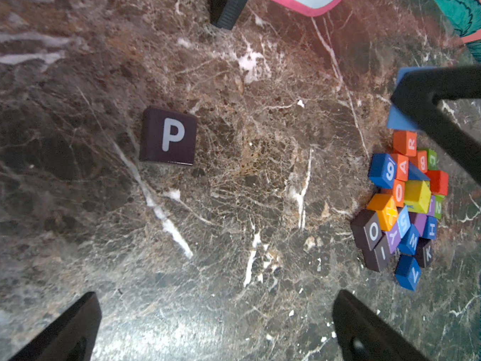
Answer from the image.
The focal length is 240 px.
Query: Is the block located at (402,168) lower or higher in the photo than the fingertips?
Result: In the photo, the block located at (402,168) appears higher than the fingertips.
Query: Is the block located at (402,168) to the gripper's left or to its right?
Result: Right, I think.
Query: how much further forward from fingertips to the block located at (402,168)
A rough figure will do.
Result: Something like 0.20 meters.
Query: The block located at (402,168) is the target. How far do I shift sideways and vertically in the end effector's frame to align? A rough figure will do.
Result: It's 0.23 meters to the right and 0.05 meters down in the gripper's frame.
